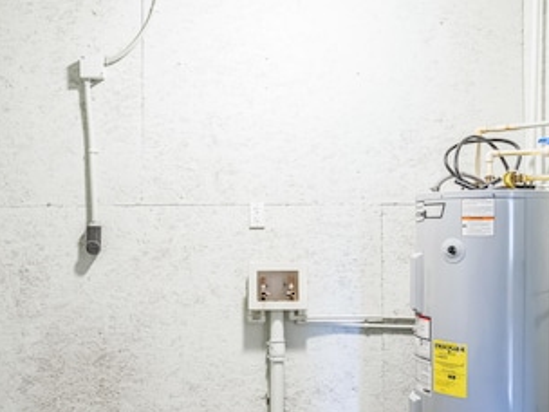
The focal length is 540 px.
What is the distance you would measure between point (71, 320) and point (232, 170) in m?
1.01

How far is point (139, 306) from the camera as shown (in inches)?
92.8

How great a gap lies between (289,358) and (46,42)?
5.97 feet

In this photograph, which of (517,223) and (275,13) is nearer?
(517,223)

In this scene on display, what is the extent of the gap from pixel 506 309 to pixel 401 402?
0.77 meters

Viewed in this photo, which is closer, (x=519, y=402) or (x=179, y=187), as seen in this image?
(x=519, y=402)

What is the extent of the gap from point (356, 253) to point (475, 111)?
2.70 ft

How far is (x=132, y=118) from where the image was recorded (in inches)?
95.9

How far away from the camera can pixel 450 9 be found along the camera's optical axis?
8.76 feet

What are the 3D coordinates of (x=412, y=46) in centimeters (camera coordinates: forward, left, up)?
(264, -59, 70)

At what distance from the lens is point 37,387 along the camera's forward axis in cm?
224

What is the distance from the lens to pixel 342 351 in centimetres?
246

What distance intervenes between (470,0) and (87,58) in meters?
1.73

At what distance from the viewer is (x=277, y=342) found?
93.4 inches

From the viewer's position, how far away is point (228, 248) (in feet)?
8.00

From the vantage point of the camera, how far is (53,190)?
92.5 inches

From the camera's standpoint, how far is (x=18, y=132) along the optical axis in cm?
236

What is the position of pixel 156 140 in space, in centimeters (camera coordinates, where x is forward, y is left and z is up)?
(245, 55, 30)

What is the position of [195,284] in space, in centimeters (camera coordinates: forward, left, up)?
(240, 37, -36)

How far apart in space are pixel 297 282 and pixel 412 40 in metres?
1.21

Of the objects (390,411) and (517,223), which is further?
(390,411)
